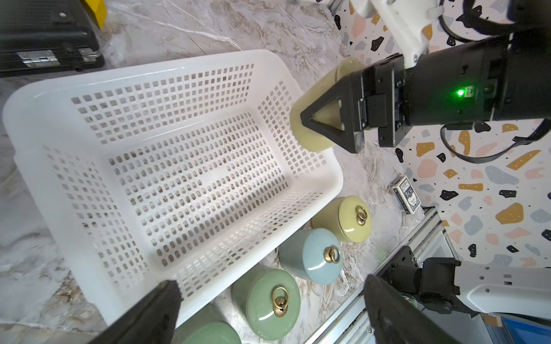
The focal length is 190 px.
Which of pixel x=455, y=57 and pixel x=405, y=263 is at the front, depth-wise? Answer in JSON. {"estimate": "pixel x=455, y=57"}
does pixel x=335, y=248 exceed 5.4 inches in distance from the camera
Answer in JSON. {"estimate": true}
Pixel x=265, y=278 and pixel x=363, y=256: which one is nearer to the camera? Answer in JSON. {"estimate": "pixel x=265, y=278"}
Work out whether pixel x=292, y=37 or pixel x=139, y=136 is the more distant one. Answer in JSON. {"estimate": "pixel x=292, y=37"}
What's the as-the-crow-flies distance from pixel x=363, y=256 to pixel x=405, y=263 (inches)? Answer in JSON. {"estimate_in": 5}
